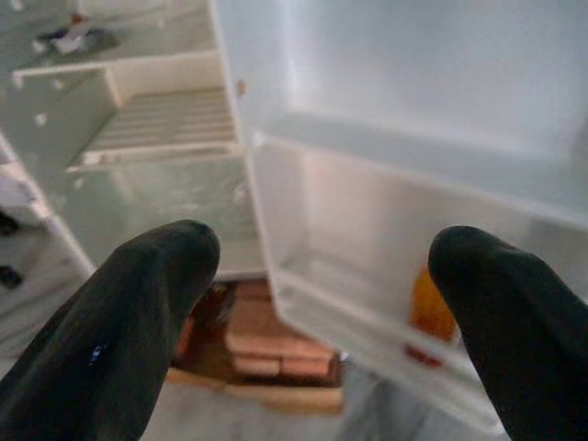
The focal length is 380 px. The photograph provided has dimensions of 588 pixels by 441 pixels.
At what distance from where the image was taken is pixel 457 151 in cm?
32.5

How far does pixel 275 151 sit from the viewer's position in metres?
0.425

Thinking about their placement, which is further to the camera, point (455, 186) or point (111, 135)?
point (111, 135)

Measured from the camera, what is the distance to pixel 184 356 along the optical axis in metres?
0.803

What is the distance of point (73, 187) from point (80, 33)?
0.847ft

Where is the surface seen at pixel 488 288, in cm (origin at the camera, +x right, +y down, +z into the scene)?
(4.0, 1.4, 7.8)

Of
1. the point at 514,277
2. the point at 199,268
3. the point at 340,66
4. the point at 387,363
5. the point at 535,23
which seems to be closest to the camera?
the point at 514,277

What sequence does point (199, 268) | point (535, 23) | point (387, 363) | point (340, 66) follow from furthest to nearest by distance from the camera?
point (387, 363) → point (340, 66) → point (535, 23) → point (199, 268)

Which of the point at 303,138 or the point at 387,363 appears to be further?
the point at 387,363

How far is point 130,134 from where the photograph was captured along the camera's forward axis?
678 mm

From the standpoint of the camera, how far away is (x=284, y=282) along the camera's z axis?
0.535 metres

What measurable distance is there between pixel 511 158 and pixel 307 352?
1.650ft

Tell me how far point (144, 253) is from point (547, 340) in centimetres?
7.2

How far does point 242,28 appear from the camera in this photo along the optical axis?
335 mm

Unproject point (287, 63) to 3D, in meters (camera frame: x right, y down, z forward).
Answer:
(-0.011, -0.162, 0.386)

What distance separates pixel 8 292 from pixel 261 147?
38.30 inches

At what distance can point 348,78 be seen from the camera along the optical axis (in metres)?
0.364

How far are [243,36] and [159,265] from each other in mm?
321

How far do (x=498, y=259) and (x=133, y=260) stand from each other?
0.071m

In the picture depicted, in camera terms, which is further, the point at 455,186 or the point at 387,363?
the point at 387,363

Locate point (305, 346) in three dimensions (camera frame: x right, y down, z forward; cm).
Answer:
(1.4, 22.9, 67.8)

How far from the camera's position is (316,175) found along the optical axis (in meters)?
0.474

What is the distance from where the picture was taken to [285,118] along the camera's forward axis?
0.407 m
